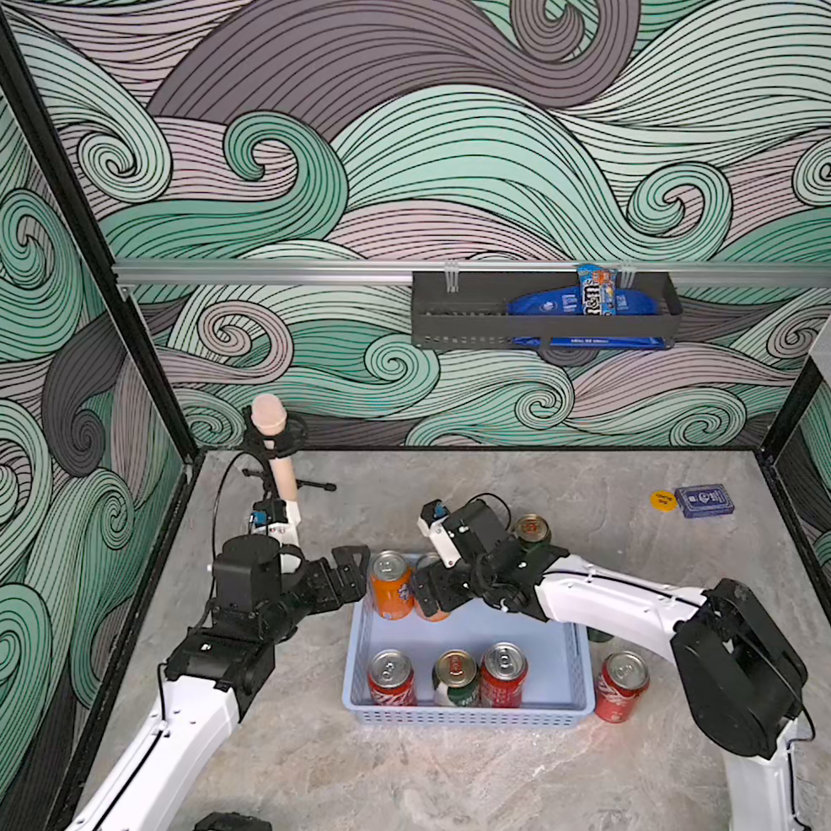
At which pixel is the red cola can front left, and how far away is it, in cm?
(391, 673), 80.9 cm
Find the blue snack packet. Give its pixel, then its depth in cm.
(598, 291), 91.9 cm
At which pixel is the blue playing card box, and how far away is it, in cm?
(710, 499), 113.3 cm
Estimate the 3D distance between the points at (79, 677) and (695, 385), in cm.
116.1
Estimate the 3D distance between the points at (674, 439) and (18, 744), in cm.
121.2
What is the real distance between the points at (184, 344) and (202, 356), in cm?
3.6
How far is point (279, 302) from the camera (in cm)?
103.4
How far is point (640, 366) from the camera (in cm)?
113.7
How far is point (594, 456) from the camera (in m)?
1.252
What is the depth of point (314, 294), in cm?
102.8
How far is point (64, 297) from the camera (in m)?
0.893
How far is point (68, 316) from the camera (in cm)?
90.0
